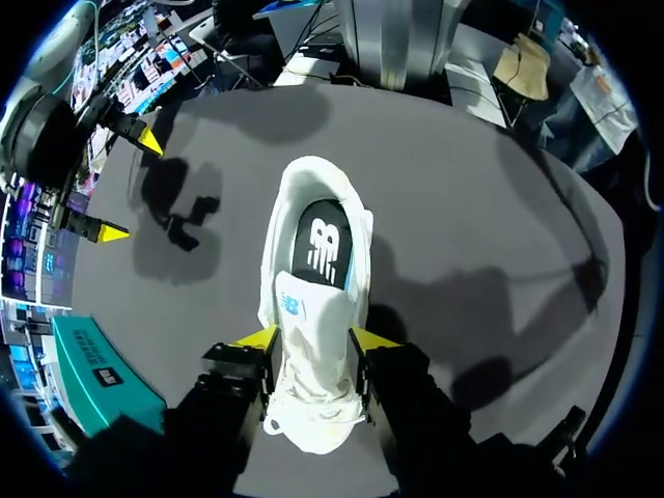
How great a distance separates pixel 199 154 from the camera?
31.8 cm

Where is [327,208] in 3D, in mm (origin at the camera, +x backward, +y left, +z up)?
(-213, -3, 39)

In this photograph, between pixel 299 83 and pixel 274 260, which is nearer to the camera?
pixel 274 260

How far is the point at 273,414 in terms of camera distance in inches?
6.39

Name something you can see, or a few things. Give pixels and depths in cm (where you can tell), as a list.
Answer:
- black insole (319, 247): 21.2 cm
- shoe (312, 310)

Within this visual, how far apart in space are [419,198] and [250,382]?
25.3 centimetres

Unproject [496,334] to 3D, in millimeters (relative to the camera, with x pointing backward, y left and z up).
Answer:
(-194, -214, -107)

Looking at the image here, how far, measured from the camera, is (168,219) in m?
0.302

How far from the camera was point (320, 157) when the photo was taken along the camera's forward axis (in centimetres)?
27.6

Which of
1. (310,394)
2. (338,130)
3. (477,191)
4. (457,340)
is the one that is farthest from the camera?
(338,130)

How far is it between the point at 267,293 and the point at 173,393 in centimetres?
30.4

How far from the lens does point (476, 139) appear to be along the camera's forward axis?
246mm

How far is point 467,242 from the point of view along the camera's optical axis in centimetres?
22.4

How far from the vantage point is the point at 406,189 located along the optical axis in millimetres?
249

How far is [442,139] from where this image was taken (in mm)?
254

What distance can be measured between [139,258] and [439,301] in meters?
0.481

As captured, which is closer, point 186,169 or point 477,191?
point 477,191

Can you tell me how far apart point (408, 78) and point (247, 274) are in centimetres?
66.6
